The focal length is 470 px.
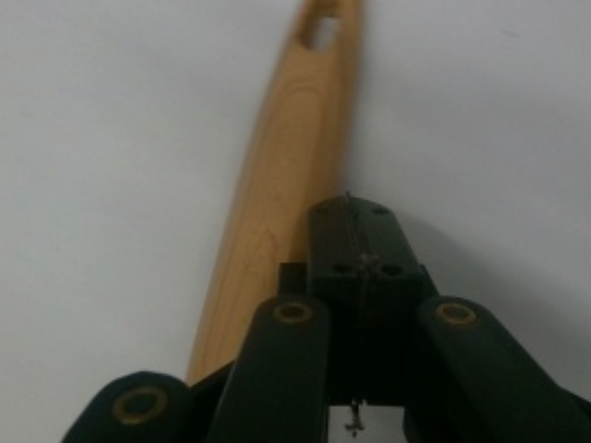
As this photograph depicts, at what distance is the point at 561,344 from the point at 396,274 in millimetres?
62

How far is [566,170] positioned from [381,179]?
48mm

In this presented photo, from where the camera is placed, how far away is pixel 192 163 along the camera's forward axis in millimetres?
127

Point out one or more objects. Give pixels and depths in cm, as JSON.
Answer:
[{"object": "handle", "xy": [285, 185], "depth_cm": 10.1}]

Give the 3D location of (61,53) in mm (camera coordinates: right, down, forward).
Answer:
(-68, -49, 137)

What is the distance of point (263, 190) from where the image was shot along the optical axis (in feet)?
0.333

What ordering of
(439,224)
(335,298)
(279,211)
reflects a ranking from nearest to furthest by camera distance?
(335,298) → (279,211) → (439,224)

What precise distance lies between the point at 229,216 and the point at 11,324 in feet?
0.200

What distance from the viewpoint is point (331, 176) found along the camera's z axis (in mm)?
108

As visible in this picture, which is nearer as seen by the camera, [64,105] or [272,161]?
[272,161]

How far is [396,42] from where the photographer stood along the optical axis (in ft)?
0.437

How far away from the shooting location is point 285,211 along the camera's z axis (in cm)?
10.0

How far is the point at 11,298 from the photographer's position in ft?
0.395

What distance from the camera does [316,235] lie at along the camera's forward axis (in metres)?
0.090

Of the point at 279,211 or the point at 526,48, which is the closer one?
the point at 279,211

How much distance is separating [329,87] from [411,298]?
55mm

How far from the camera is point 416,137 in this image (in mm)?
126

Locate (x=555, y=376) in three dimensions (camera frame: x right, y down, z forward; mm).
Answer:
(62, 37, 111)
